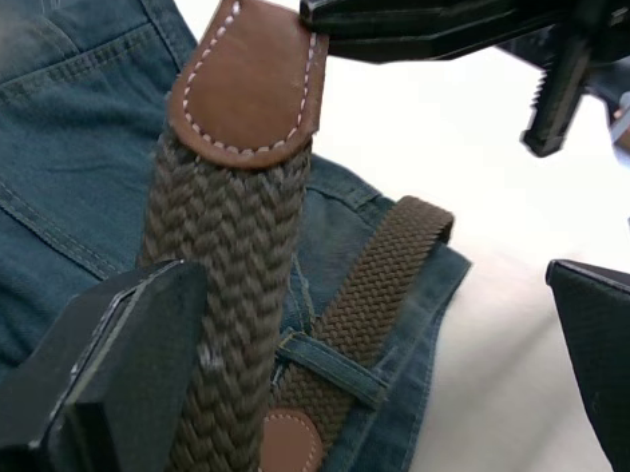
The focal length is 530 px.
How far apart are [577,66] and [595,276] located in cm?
7.5

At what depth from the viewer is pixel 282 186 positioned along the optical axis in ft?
0.365

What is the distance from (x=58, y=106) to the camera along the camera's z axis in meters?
0.308

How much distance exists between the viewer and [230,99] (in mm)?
116

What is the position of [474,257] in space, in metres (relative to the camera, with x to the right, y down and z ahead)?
(0.102, 0.014, 0.332)

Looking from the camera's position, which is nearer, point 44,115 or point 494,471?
point 494,471

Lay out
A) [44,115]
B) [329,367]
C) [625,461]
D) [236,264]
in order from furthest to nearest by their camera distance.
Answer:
[44,115] → [329,367] → [236,264] → [625,461]

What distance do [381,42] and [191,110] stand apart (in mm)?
47

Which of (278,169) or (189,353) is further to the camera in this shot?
(278,169)

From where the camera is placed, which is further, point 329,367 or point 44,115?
point 44,115

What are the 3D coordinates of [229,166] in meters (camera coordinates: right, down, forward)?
(-0.017, -0.014, 0.110)

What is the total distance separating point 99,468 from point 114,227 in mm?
216

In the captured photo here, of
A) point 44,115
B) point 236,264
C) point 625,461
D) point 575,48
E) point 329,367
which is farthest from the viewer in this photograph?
point 44,115

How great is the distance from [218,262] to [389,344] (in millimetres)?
163

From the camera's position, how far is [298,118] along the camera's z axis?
0.115 meters

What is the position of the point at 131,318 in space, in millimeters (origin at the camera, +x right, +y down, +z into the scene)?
(-24, 11, 70)

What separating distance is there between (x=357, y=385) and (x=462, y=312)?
0.099 m

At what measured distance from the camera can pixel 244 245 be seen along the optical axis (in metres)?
0.107

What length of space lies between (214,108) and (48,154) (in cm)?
20.5

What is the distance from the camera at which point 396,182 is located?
0.367 m

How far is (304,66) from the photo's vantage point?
120 millimetres

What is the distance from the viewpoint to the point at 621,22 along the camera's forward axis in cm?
12.7

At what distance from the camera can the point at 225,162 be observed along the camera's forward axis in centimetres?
11.0
